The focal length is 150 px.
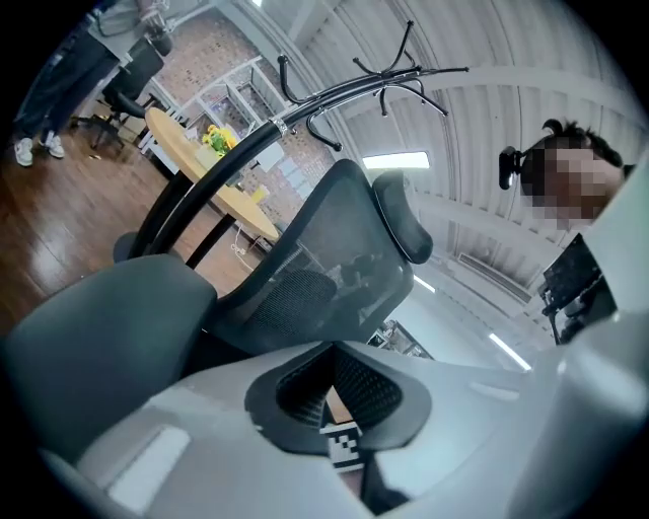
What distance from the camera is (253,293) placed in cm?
27.6

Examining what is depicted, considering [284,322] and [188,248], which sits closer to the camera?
[284,322]

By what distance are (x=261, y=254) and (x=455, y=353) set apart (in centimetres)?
449.4

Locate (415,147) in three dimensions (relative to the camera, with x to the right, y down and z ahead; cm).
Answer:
(116.8, -154.8, 161.6)

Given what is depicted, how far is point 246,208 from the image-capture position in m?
0.608

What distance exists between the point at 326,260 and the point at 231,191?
0.577 metres

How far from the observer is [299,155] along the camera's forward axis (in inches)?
87.66

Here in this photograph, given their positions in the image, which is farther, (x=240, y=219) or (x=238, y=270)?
(x=238, y=270)

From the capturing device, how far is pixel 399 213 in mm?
442

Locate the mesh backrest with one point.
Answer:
(325, 253)

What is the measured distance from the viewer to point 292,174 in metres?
2.319

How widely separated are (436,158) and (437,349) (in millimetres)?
3828

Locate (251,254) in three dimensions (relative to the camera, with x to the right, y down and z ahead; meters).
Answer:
(-1.110, -0.104, 2.089)

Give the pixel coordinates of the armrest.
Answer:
(101, 324)

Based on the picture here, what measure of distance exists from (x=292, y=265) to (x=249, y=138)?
286 mm

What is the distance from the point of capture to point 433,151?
1.457 meters

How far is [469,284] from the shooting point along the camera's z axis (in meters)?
2.029

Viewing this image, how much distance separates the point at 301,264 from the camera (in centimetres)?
31.8

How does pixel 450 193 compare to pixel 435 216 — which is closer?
pixel 450 193
